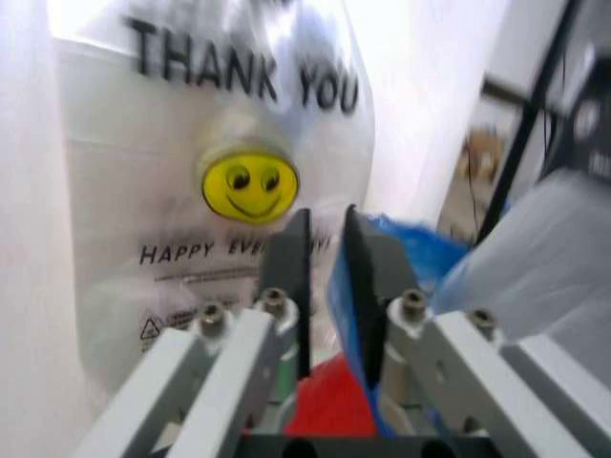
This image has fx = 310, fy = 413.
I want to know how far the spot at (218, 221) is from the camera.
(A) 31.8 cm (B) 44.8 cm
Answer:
(A) 31.8 cm
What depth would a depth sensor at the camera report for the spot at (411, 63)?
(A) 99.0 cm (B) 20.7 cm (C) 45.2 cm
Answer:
(C) 45.2 cm
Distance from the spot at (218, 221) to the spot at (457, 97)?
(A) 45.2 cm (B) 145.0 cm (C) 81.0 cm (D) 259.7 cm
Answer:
(A) 45.2 cm
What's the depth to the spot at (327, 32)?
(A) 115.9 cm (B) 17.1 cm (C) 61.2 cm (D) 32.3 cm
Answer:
(D) 32.3 cm
